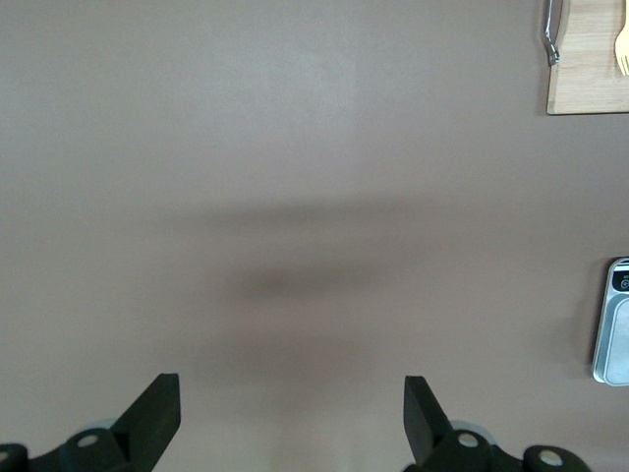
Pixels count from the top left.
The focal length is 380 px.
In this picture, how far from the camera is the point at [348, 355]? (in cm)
Estimated at 57.6 cm.

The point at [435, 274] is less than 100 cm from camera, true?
Yes

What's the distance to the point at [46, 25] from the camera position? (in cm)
About 44.4 cm from the camera.

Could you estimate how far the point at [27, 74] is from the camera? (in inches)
Roughly 18.0 in from the viewpoint.

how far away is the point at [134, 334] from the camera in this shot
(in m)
Maybe 0.554 m.

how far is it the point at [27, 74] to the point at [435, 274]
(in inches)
The distance is about 23.0 in.

